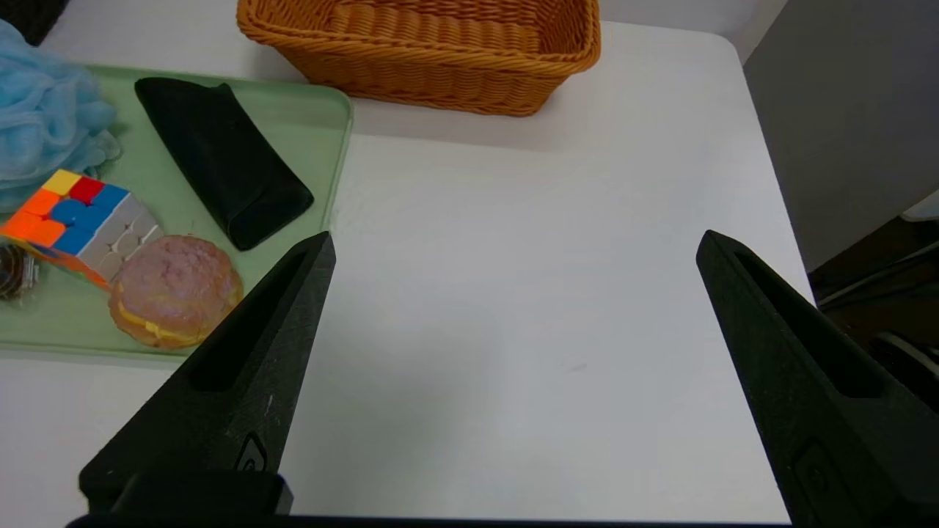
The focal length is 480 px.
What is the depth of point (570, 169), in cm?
43.3
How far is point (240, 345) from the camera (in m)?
0.085
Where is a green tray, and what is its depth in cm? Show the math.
Location: (301, 112)
Opposite edges: (100, 172), (334, 194)
Apparent size = √((334 − 100)² + (194 − 172)²) = 235 px
True size ≈ 19.3 cm
Depth = focal length × true size ÷ apparent size = 480 × 19.3 ÷ 235 = 39.4 cm
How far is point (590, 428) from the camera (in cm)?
32.2
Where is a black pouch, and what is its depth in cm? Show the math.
Location: (252, 193)
Opposite edges: (184, 174), (252, 122)
Apparent size = √((252 − 184)² + (174 − 122)²) = 86 px
True size ≈ 6.6 cm
Depth = focal length × true size ÷ apparent size = 480 × 6.6 ÷ 86 = 36.8 cm
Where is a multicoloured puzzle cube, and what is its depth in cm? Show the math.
Location: (83, 224)
Opposite edges: (63, 266), (104, 184)
Apparent size = √((104 − 63)² + (266 − 184)²) = 92 px
True size ≈ 6.0 cm
Depth = focal length × true size ÷ apparent size = 480 × 6.0 ÷ 92 = 31.3 cm
